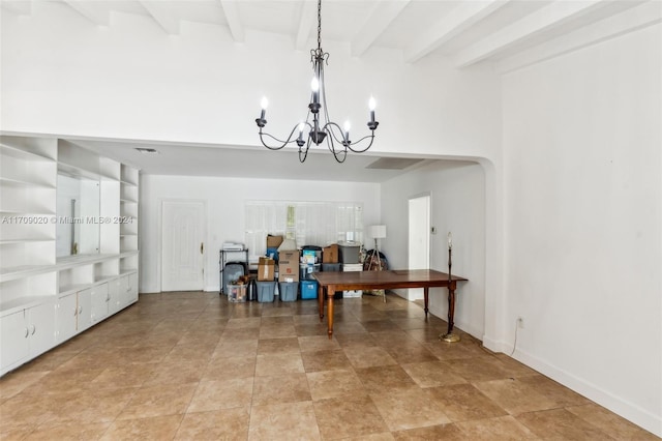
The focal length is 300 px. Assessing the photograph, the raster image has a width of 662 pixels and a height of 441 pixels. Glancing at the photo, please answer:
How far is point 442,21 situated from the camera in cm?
277

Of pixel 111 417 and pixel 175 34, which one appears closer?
pixel 111 417

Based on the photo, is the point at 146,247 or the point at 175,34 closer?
the point at 175,34

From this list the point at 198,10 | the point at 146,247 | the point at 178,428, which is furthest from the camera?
the point at 146,247

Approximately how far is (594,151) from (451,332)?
2.70m

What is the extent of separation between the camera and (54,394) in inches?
107

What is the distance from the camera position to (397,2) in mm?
2426

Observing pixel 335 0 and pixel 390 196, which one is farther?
pixel 390 196

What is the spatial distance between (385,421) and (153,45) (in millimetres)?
3916

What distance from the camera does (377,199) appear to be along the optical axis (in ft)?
25.5

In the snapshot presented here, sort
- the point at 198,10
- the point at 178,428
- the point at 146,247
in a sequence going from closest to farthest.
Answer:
the point at 178,428, the point at 198,10, the point at 146,247

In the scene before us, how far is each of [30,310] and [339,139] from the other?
3807 mm

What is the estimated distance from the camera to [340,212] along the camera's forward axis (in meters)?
7.52

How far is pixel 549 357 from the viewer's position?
309 centimetres

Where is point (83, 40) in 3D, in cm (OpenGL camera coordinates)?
(-228, 166, -280)

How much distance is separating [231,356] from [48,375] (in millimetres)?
1761

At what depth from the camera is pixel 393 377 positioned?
304 cm

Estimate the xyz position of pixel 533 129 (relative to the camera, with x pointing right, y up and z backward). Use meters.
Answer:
(2.19, 0.98, -3.28)

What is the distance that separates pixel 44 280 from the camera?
363 centimetres

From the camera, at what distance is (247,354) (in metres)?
3.57

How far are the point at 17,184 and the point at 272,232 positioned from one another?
4.37 metres

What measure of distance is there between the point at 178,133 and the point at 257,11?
4.36 feet

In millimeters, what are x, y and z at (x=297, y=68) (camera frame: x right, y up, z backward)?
(-350, 1578, -3158)
